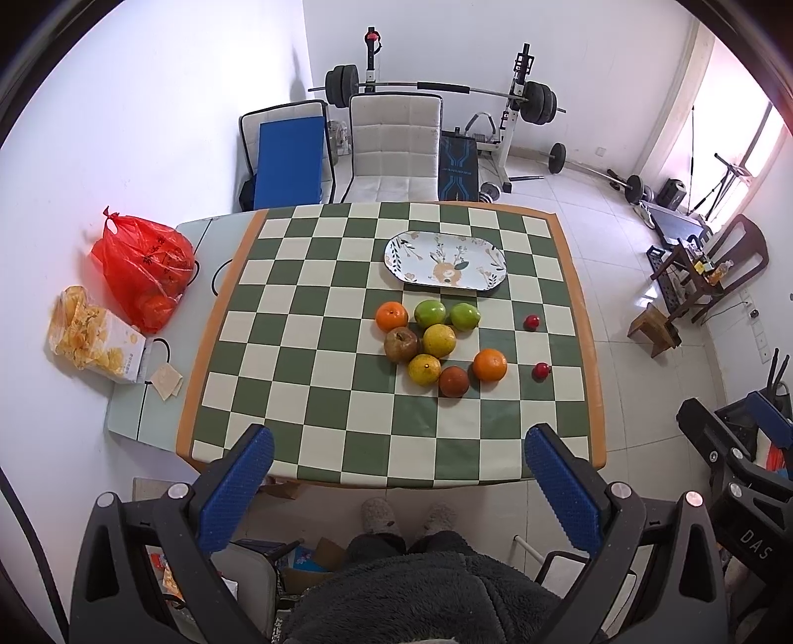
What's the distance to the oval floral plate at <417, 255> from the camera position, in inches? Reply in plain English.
The oval floral plate at <417, 255> lies at roughly 26.9 inches from the camera.
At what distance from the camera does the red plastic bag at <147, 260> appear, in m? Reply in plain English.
Seen from the camera, the red plastic bag at <147, 260> lies at a depth of 0.517 metres.
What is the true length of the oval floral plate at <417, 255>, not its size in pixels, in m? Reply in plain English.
Taking its longest dimension, the oval floral plate at <417, 255> measures about 0.277 metres.
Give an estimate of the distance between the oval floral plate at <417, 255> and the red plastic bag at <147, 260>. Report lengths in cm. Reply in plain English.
A straight line from the oval floral plate at <417, 255> to the red plastic bag at <147, 260> would be 65.5 centimetres long.
